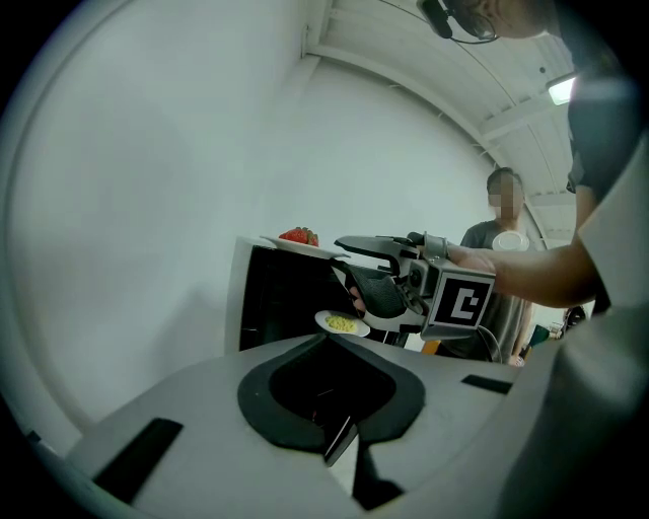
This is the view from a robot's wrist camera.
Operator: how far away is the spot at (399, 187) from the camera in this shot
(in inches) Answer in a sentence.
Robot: In camera coordinates, the spot at (399, 187) has a depth of 40.4 inches.
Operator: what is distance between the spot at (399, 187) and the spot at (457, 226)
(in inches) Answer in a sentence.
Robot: The segment joining the spot at (399, 187) and the spot at (457, 226) has a length of 30.2 inches.
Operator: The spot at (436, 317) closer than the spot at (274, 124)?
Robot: Yes.
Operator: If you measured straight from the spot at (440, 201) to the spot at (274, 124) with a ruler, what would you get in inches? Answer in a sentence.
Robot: Measured in 3D, the distance from the spot at (440, 201) to the spot at (274, 124) is 56.7 inches.
